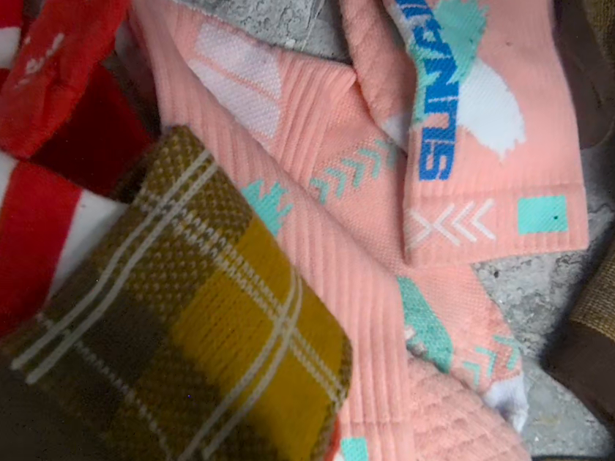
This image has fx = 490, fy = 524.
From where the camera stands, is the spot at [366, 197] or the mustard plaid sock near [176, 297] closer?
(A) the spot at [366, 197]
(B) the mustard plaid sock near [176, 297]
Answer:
B
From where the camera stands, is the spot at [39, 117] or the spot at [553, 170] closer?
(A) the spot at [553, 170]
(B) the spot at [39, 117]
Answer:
B
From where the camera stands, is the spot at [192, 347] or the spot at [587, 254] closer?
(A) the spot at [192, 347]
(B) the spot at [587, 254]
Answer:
A
